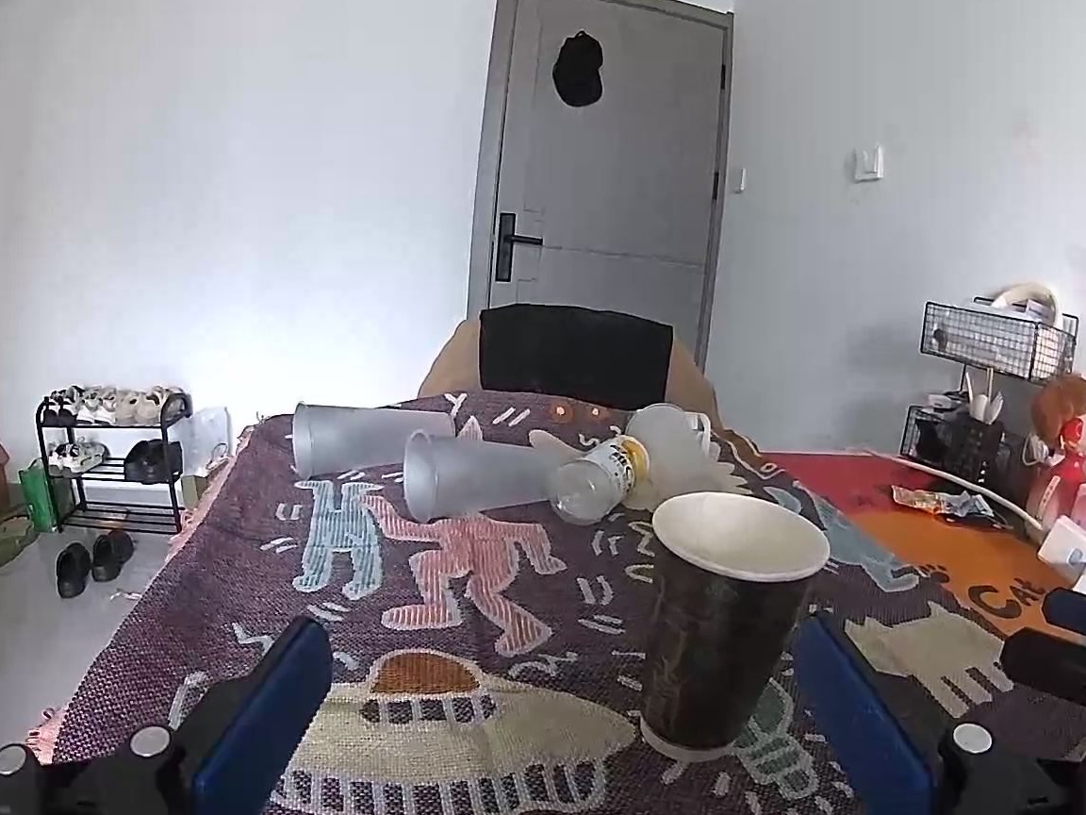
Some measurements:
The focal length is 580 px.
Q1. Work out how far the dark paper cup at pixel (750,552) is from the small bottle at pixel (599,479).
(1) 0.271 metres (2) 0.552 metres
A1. (1)

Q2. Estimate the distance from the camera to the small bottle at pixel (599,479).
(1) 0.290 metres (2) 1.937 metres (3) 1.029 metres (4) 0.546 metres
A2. (4)

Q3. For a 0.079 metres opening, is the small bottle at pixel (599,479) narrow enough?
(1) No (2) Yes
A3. (2)

